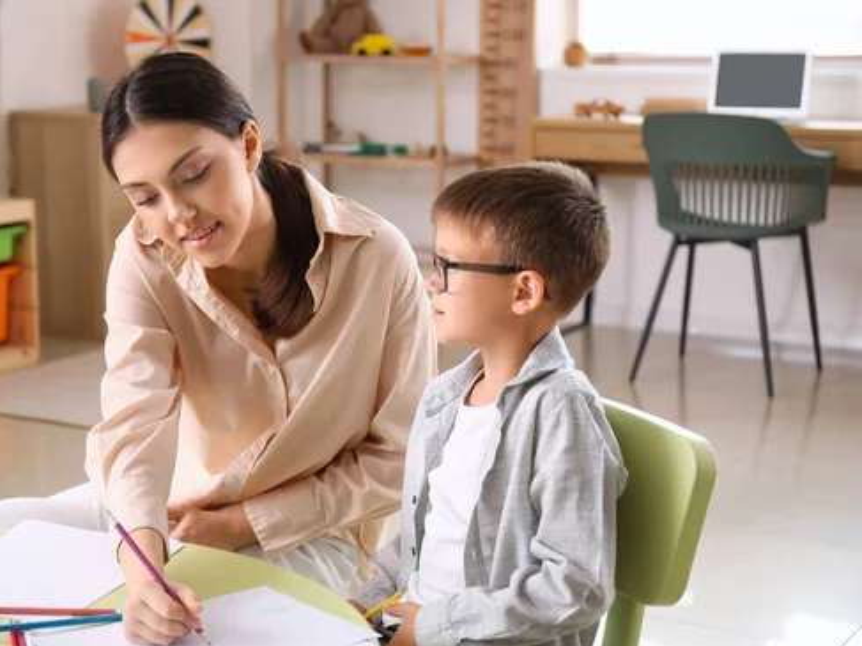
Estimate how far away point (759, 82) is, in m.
4.953
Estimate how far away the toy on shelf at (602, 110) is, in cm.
523.8
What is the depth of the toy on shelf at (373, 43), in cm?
581.6
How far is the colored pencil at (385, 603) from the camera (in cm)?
151.7
